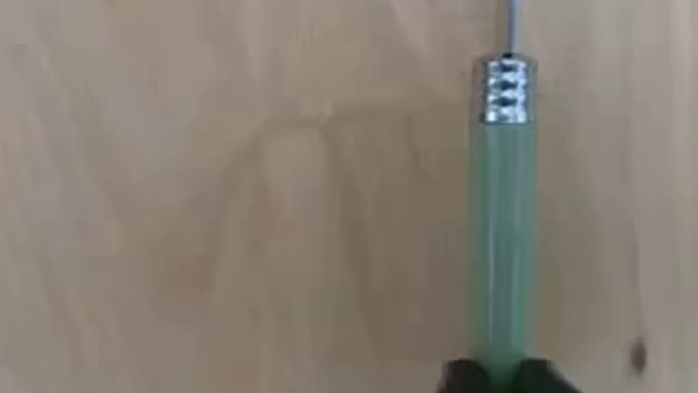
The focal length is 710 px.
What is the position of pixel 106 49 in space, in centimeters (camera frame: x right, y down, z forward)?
(-3.8, -2.3, 12.0)

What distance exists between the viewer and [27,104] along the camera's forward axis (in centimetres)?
12.2

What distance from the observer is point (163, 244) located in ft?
0.403

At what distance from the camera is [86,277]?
0.409 feet

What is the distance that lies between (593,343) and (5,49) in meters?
0.107

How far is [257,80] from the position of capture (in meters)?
0.118

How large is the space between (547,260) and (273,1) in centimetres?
6.1

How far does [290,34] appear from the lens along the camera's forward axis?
117 millimetres

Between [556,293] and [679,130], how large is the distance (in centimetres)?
3.3

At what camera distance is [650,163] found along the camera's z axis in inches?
4.45

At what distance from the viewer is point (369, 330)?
0.397 feet

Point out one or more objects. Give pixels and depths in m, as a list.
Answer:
- green handle (497, 319): 0.116 m
- ribbed silver ferrule (505, 88): 0.113 m
- green-handled utensil (497, 231): 0.115 m

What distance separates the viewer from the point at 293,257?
0.397 ft

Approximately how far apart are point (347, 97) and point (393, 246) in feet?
0.083

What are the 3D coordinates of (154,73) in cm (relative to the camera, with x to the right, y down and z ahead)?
(-3.0, -1.9, 12.0)
